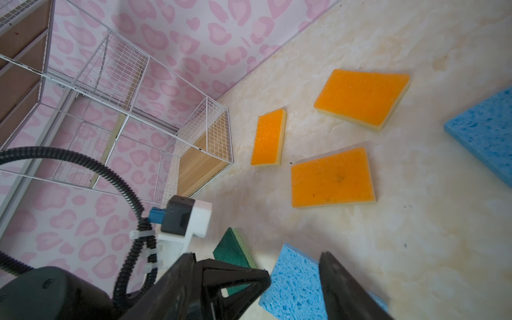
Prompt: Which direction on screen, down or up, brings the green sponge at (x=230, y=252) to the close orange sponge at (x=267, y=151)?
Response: up

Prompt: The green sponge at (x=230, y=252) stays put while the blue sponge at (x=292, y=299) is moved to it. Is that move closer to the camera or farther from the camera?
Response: farther

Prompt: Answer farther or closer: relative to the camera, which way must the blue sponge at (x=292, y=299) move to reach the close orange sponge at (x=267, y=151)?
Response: farther

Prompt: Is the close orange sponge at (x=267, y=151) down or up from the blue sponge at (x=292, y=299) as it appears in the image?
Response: up

